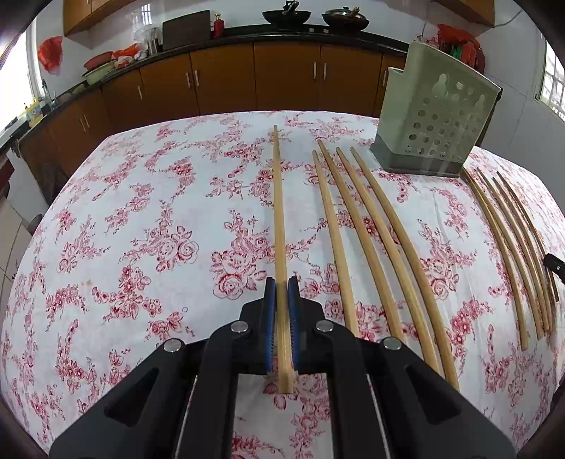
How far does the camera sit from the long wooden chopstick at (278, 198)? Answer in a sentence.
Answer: It's 16.8 cm away.
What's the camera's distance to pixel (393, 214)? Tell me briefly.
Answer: Around 16.0 cm.
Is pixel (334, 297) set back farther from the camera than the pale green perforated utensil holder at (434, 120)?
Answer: No.
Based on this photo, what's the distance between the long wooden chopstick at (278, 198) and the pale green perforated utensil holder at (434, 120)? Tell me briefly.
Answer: Close to 17.1 cm.
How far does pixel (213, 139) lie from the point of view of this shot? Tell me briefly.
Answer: 23.8 cm.
